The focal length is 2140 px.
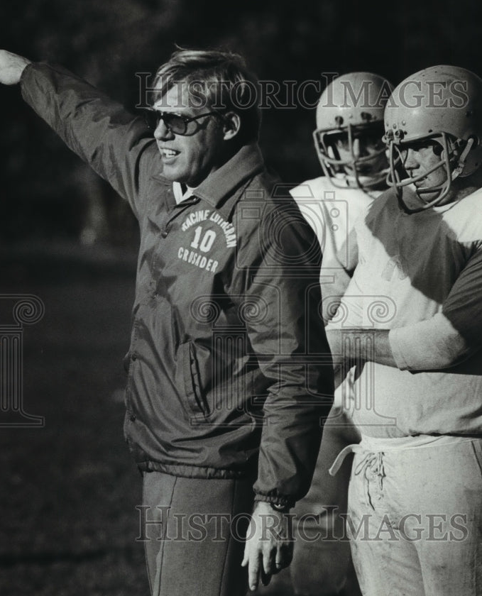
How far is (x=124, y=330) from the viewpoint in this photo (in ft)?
82.9

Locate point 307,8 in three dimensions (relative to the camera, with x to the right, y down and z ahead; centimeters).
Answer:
(61, -267, 1970)

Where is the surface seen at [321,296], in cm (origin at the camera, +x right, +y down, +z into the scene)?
(28, -1, 728)

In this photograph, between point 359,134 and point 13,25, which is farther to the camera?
point 13,25

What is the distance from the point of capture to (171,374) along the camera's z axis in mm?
6872

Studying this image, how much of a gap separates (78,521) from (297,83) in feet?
21.7

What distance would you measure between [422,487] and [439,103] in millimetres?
1258

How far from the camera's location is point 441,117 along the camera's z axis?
687 cm

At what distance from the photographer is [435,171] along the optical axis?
7.00m

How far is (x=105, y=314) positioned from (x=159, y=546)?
20557 millimetres

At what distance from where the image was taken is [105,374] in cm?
2347

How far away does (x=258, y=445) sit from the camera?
685 cm

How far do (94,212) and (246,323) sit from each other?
10.3 m

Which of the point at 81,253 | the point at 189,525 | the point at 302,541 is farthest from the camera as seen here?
the point at 81,253

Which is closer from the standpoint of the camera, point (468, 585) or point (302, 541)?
point (468, 585)

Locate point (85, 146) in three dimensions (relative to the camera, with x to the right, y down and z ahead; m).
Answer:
(-0.55, -0.54, 7.56)

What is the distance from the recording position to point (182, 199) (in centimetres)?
705

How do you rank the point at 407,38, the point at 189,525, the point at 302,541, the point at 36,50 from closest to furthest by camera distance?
the point at 189,525 → the point at 302,541 → the point at 407,38 → the point at 36,50

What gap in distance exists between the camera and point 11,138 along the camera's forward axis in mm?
13466

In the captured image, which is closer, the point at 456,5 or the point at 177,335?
the point at 177,335

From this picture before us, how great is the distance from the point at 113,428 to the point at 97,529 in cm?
580

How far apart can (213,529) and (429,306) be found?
102 cm

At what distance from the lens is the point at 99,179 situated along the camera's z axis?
13.7 metres
